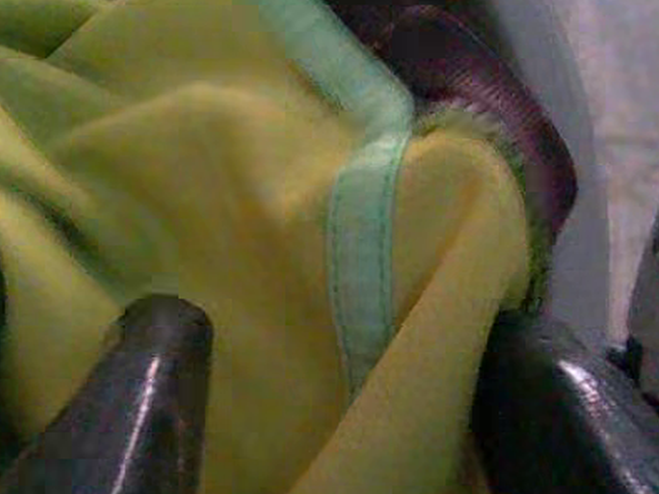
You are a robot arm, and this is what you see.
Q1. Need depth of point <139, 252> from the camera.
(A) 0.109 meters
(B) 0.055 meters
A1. (A) 0.109 meters

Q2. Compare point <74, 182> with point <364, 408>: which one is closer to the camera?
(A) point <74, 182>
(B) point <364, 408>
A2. (B) point <364, 408>

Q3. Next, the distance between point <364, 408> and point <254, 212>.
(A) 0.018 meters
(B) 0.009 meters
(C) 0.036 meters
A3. (C) 0.036 meters

